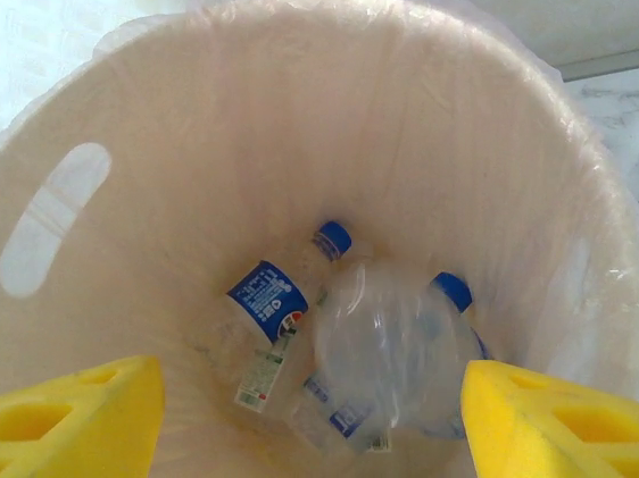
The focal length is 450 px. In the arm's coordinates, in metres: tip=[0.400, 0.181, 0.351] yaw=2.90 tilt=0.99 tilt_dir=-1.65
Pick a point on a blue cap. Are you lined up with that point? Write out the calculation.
Blue cap: pixel (331, 233)
Spot straight below the gripper: (404, 449)
Offset right in the picture ~ -0.045 m
Offset up in the picture ~ 0.167 m
Picture right, in the arm's axes = (cos(yaw), sin(yaw)) = (cos(2.90), sin(2.90)) = (-0.971, 0.239)
Picture up, in the arm's axes = (-sin(yaw), cos(yaw)) = (-0.239, -0.971)
Move = offset right * picture right + offset up * picture up = -0.045 * (-0.971, 0.239) + 0.167 * (-0.239, -0.971) = (0.004, -0.173) m
Goal = tip + move = (0.400, 0.181) + (0.004, -0.173) = (0.404, 0.008) m
Distance to move = sqrt(0.004**2 + (-0.173)**2) = 0.173 m
Lined up (within 0.02 m)? 0.173 >= 0.02, so no
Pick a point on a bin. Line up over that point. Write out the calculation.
Bin: pixel (359, 98)
Spot straight below the gripper: (404, 449)
Offset right in the picture ~ 0.004 m
Offset up in the picture ~ 0.171 m
Picture right, in the arm's axes = (cos(yaw), sin(yaw)) = (cos(2.90), sin(2.90)) = (-0.971, 0.239)
Picture up, in the arm's axes = (-sin(yaw), cos(yaw)) = (-0.239, -0.971)
Move = offset right * picture right + offset up * picture up = 0.004 * (-0.971, 0.239) + 0.171 * (-0.239, -0.971) = (-0.045, -0.165) m
Goal = tip + move = (0.400, 0.181) + (-0.045, -0.165) = (0.355, 0.016) m
Distance to move = sqrt((-0.045)**2 + (-0.165)**2) = 0.171 m
Lined up already (within 0.02 m)? 0.171 >= 0.02, so no
